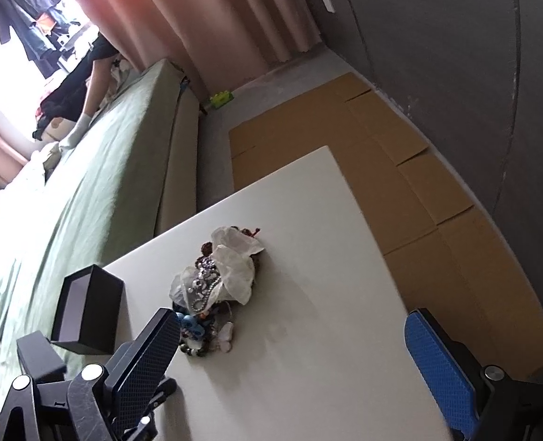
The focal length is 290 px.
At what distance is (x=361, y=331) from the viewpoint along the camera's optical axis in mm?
204

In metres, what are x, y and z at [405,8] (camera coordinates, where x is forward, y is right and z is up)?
(0.490, 0.302, 0.506)

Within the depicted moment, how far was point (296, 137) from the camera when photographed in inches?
43.23

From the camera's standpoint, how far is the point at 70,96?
142.3 cm

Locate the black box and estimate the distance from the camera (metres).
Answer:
(88, 307), 0.310 metres

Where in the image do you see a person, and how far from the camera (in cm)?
[84, 87], 140.8 cm

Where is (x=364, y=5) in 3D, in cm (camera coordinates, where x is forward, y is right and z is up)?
(68.4, 27.5, 67.3)

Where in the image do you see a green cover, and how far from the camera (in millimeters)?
[74, 214], 674 millimeters

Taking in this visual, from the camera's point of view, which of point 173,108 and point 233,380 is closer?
point 233,380

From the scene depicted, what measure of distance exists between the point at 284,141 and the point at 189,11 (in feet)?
2.963

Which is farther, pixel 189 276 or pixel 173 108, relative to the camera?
pixel 173 108

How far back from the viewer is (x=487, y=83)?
37.3 centimetres

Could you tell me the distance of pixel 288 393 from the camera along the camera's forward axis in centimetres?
20.2

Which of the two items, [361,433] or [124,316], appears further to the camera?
[124,316]

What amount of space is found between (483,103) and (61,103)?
2146 mm

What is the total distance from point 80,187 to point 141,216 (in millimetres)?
328

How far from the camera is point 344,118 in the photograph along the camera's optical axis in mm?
1034

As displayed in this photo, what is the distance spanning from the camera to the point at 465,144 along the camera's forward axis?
57.5cm

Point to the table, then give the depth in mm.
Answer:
(309, 378), 203 mm

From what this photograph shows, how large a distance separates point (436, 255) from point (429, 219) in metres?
0.106

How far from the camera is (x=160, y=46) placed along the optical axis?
1300 mm
